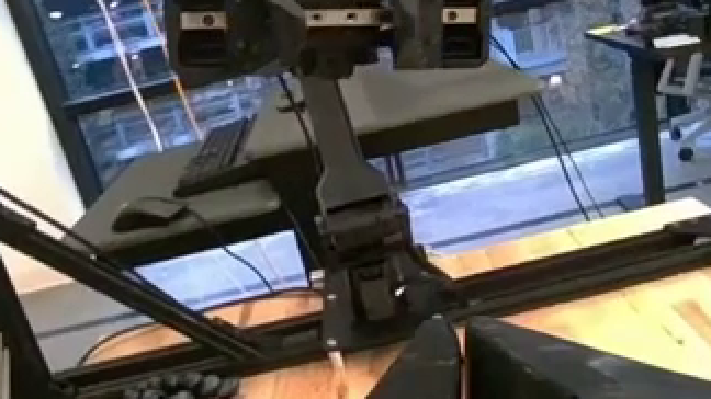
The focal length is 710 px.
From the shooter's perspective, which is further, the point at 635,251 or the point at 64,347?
the point at 64,347

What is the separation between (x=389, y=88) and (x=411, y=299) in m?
0.602

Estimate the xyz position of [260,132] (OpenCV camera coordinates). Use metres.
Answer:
(-0.155, -0.110, 1.186)

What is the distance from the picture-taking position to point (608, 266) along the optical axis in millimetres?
731

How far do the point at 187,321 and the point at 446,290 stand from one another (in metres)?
0.267

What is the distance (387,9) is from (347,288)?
413 mm

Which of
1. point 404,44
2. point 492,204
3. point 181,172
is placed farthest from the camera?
point 492,204

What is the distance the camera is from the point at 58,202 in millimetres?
3644

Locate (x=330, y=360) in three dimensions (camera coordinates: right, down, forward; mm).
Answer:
(-24, 161, 706)

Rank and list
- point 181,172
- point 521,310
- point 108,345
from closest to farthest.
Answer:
point 521,310
point 108,345
point 181,172

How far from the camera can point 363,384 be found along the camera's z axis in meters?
0.648

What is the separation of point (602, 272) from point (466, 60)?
1.257 ft

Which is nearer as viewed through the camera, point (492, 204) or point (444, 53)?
point (444, 53)

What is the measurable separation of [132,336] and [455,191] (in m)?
2.882

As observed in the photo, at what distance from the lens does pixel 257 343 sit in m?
0.734

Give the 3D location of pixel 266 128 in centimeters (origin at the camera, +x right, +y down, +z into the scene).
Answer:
(-14.7, -11.9, 120.6)

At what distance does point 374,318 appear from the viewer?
2.340ft

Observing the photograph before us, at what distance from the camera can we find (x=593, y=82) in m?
3.564

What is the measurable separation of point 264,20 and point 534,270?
461mm

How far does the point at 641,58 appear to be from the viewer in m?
2.370

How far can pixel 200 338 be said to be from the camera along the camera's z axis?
2.370 feet

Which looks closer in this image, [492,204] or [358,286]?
[358,286]

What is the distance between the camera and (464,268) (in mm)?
823
